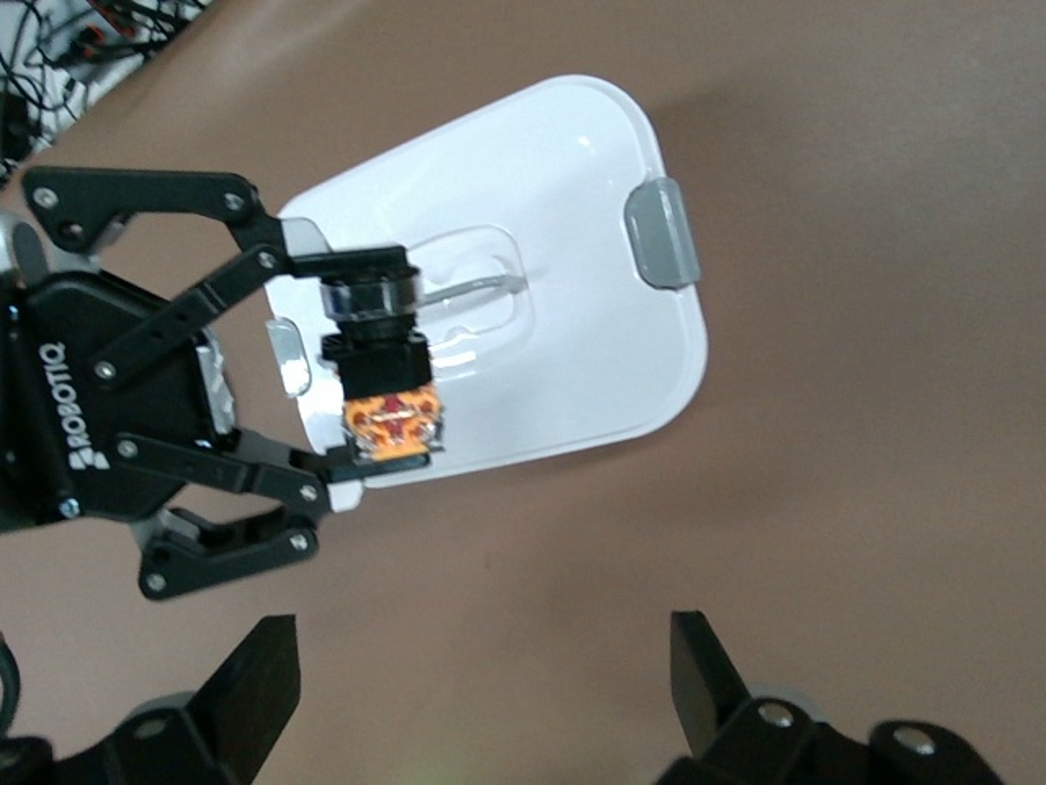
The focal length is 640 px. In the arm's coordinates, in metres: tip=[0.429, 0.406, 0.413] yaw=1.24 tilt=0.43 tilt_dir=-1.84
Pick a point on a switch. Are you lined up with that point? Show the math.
Switch: pixel (391, 412)
Spot straight below the gripper: (712, 397)
Gap right in the image: about -0.060 m
Gap up in the image: about 0.045 m (measured parallel to the ground, though from here the point appears below the landing spot)
Image right, in the arm's axes = (cos(yaw), sin(yaw)) = (cos(1.24), sin(1.24)) = (0.325, 0.946)
Image up, in the arm's axes = (-sin(yaw), cos(yaw)) = (-0.946, 0.325)
Move = gap right * image right + gap up * image up = -0.060 * (0.325, 0.946) + 0.045 * (-0.946, 0.325) = (-0.062, -0.042) m
Goal = tip + move = (0.429, 0.406) + (-0.062, -0.042) = (0.367, 0.364) m
Length of the move = sqrt((-0.062)^2 + (-0.042)^2) = 0.075 m
Lined up (within 0.02 m)? 0.075 >= 0.02, so no
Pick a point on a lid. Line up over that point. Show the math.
Lid: pixel (558, 327)
Spot straight below the gripper: (712, 397)
Gap right in the image: about -0.080 m
Gap up in the image: about 0.067 m
Image right, in the arm's axes = (cos(yaw), sin(yaw)) = (cos(1.24), sin(1.24)) = (0.325, 0.946)
Image up, in the arm's axes = (-sin(yaw), cos(yaw)) = (-0.946, 0.325)
Move = gap right * image right + gap up * image up = -0.080 * (0.325, 0.946) + 0.067 * (-0.946, 0.325) = (-0.089, -0.054) m
Goal = tip + move = (0.429, 0.406) + (-0.089, -0.054) = (0.340, 0.352) m
Length of the move = sqrt((-0.089)^2 + (-0.054)^2) = 0.104 m
Lined up to begin with (within 0.02 m)? 0.104 >= 0.02, so no
